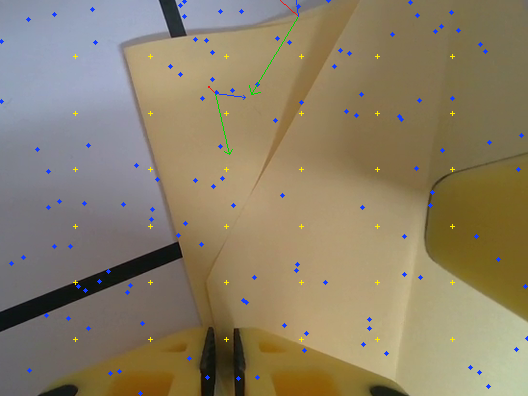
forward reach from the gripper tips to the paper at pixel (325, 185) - 2.5 centimetres
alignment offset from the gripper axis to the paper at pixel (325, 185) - Right 2.7 centimetres; up 3.2 centimetres
